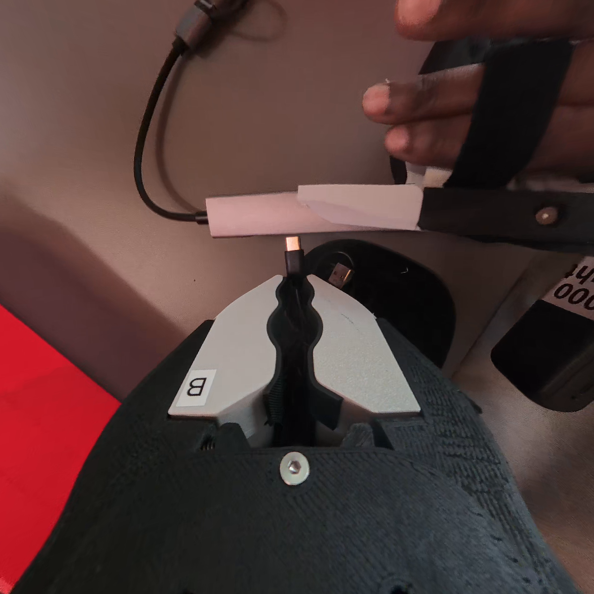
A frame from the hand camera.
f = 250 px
Q1. is the camera less than 0.05 m away from the hub @ (254, 217)
Write 1 for yes and 0 for no.
A1. 0

Q2. Along the viewing direction, how far away is the worktop @ (80, 128)? (in meters) Tell me briefly.
A2. The worktop @ (80, 128) sits about 0.157 m away.

Q3. Is point (236, 219) farther from the camera than point (344, 138), or is it the other way around? Tell me briefly.
A3. point (344, 138)

Q4. Identify whichever of point (246, 433) and point (96, 32) lies farther from the camera. Tell me briefly.
A4. My answer is point (96, 32).

Q5. how about point (286, 374), is it farther than 0.1 m from the camera
Write 1 for yes and 0 for no.
A5. 1

Q6. What's the range from the camera to point (89, 413)? (in meters) Tell me briefly.
A6. Close to 0.156 m.

Q7. For this image, determine the depth of point (423, 211). (in meters) Tell me briefly.
A7. 0.092 m from the camera.

